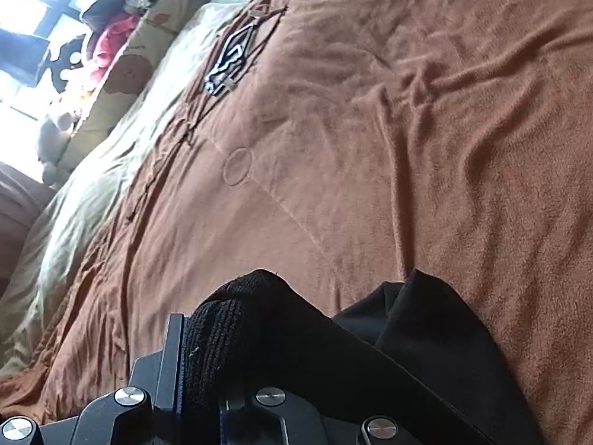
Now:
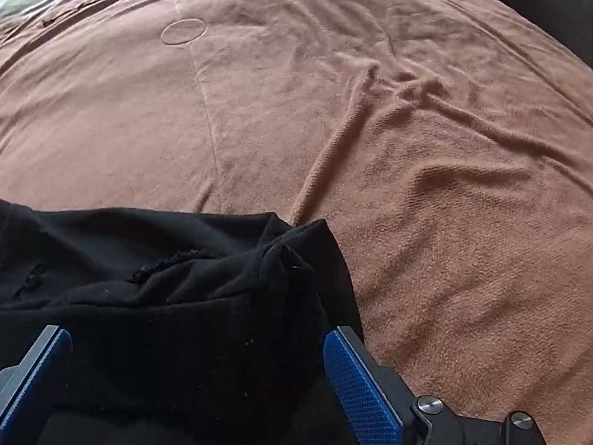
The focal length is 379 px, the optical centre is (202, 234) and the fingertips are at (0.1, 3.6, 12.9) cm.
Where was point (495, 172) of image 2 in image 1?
[516, 107]
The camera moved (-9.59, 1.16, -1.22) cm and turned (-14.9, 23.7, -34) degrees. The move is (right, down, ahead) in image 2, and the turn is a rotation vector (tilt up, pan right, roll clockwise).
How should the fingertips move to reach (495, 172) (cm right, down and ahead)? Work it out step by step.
Same point in image 1: (516, 107)
Lens distortion: too large to triangulate
Depth ≈ 21.4 cm
Right of the camera ≈ 21.6 cm
Down from the camera ≈ -4.5 cm
From the fingertips = (right, down, depth) - fingertips = (21.6, -4.5, 21.4) - (0.1, 3.6, 12.9) = (21.5, -8.1, 8.5) cm
If I closed now, would that point be between the fingertips? no
